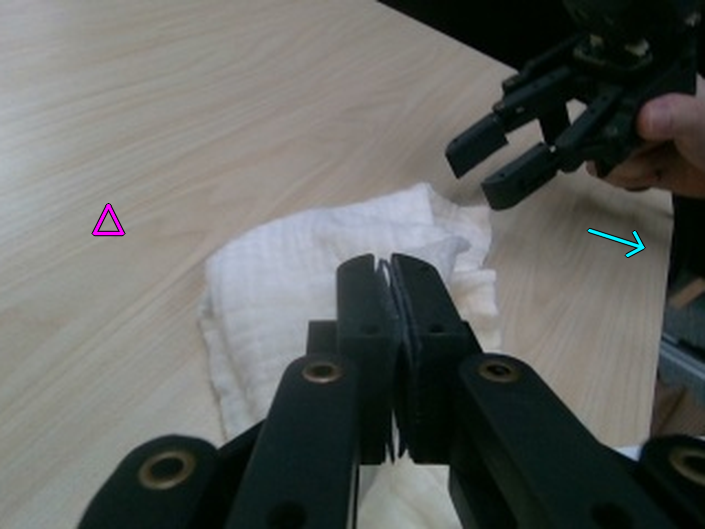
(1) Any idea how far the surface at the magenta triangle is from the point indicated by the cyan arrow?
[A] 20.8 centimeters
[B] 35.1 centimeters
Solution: B
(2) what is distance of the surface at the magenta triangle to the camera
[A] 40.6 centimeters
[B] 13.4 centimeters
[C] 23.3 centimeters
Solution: C
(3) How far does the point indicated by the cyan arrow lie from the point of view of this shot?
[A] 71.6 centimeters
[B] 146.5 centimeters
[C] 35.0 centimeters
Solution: C
